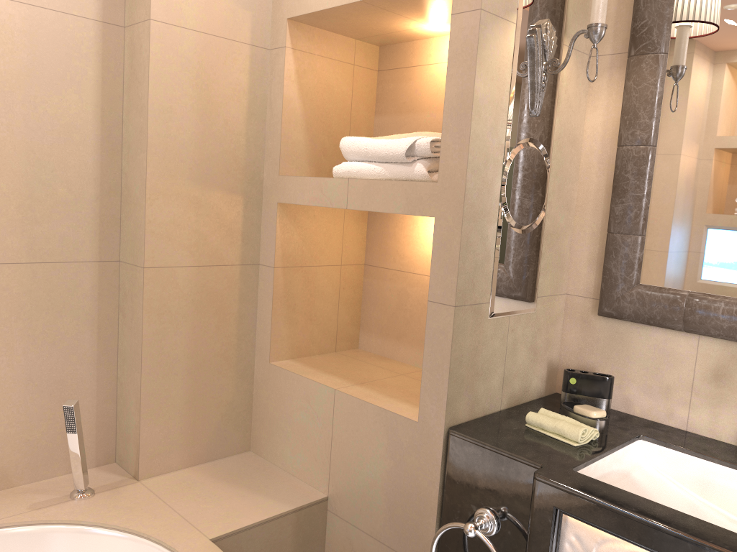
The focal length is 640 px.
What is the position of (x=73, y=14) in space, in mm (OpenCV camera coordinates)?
(-757, -670, 1636)

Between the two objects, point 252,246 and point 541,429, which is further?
point 252,246

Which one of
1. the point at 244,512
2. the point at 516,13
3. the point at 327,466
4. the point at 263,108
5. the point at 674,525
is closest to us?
the point at 674,525

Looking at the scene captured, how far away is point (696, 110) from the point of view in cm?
150

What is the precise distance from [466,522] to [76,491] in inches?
39.7

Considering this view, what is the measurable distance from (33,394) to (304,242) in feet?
2.81

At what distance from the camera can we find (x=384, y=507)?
161 cm

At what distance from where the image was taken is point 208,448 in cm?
193

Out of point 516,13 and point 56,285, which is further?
point 56,285

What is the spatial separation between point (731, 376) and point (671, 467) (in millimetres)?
254

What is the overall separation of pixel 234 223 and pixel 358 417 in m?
0.68

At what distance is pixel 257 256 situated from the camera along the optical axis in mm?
1953

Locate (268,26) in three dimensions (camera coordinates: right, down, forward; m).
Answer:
(-0.29, -0.73, 1.87)

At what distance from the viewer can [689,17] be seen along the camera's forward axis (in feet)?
4.92

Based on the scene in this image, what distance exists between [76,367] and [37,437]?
0.20 m

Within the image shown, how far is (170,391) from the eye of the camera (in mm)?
1810

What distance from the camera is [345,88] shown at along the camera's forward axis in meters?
2.00

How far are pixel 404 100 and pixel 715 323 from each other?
3.60 ft

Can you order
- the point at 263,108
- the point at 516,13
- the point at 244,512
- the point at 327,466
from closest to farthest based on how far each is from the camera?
1. the point at 516,13
2. the point at 244,512
3. the point at 327,466
4. the point at 263,108

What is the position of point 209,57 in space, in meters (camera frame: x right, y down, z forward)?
(-0.44, -0.60, 1.75)

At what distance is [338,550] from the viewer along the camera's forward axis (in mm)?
1745

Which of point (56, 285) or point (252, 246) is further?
point (252, 246)

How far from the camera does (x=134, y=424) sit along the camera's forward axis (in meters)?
1.78
